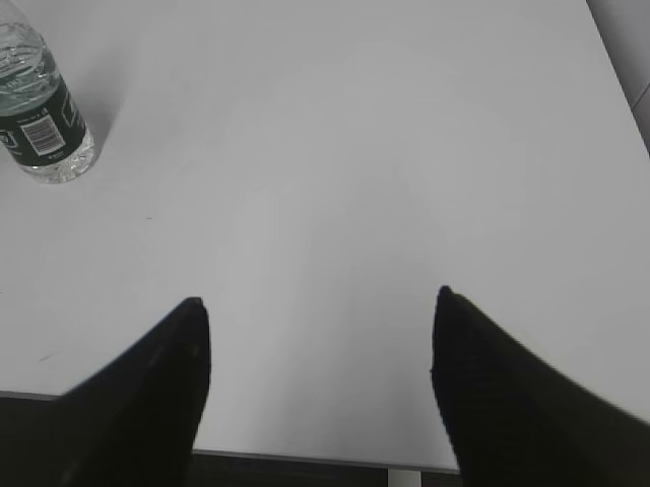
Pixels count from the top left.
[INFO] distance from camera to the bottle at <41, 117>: 36 centimeters
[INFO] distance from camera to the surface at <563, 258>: 39 centimeters
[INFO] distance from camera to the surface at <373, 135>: 45 centimeters
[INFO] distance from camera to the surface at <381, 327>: 35 centimeters
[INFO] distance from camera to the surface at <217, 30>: 54 centimeters
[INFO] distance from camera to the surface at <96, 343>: 34 centimeters
